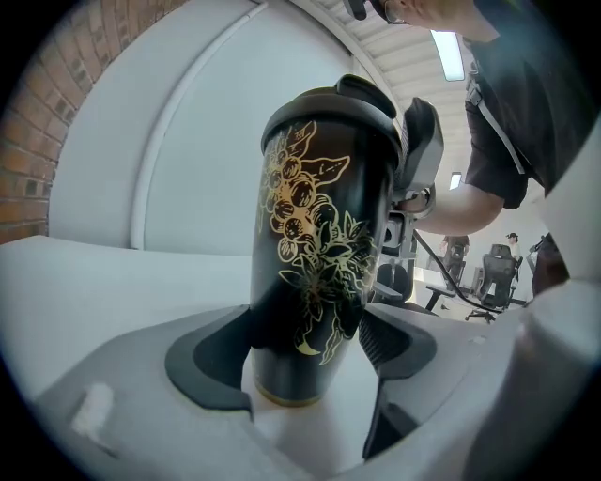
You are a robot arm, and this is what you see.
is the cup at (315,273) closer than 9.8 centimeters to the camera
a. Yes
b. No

a. Yes

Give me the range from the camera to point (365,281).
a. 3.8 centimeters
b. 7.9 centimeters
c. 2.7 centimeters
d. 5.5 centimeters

b. 7.9 centimeters

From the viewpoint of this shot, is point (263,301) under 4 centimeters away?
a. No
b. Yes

a. No

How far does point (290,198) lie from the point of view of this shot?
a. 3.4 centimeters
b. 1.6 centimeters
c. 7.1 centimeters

c. 7.1 centimeters

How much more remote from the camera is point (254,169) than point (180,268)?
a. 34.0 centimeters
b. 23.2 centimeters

b. 23.2 centimeters

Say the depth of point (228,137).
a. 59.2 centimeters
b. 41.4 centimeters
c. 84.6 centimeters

b. 41.4 centimeters

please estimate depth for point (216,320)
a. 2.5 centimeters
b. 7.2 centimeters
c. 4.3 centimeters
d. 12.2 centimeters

b. 7.2 centimeters

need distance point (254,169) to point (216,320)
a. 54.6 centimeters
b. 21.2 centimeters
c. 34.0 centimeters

a. 54.6 centimeters

